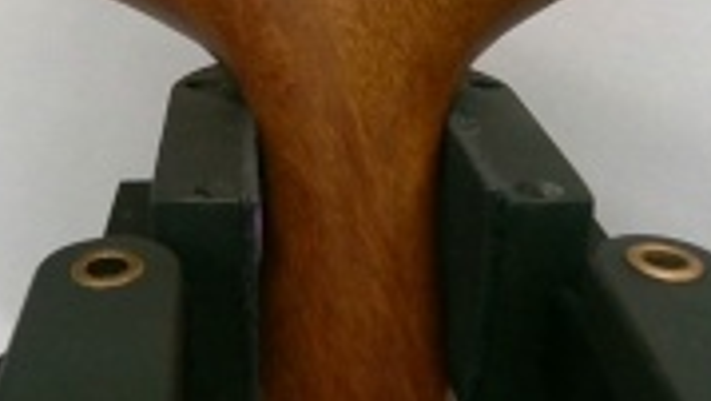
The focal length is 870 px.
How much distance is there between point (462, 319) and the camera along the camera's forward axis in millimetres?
83

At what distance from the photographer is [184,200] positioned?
75mm

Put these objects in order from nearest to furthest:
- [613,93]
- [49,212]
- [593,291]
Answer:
[593,291]
[49,212]
[613,93]

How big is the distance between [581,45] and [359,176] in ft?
0.413

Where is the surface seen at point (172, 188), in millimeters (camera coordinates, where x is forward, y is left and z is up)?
(76, 17, 1)

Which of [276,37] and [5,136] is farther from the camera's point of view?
[5,136]

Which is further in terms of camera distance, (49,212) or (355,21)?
(49,212)

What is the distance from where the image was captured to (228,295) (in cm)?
7.6

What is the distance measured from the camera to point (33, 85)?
0.187m

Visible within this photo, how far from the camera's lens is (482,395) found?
3.18 inches

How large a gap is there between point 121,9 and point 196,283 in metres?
0.140

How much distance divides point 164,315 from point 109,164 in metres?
0.118

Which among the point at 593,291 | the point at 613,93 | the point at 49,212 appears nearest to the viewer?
the point at 593,291

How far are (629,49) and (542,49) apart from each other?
0.019 metres

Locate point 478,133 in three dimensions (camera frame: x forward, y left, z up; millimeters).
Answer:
(88, -12, 7)

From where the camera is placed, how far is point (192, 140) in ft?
0.280

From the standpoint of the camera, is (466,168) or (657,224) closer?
(466,168)

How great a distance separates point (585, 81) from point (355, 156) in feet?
0.390

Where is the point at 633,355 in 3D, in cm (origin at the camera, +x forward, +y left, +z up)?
(6.6, -2.0, -1.1)

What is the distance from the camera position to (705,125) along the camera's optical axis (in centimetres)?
18.8

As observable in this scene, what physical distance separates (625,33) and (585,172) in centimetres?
4.0

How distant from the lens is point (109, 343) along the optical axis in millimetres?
63

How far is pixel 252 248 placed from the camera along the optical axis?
0.252 feet
